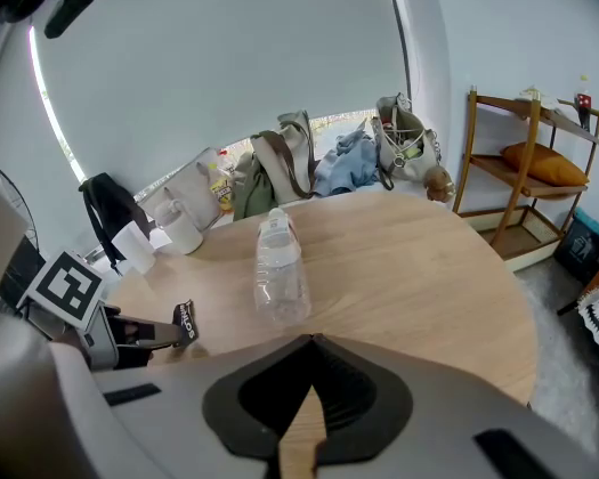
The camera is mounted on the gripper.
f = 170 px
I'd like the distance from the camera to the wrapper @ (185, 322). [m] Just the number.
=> 0.23
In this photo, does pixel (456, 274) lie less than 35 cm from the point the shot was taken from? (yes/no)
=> yes
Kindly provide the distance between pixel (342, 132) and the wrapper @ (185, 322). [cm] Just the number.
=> 75
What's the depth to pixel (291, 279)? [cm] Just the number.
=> 19
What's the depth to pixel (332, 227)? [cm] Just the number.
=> 32
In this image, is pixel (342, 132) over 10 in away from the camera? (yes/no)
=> yes
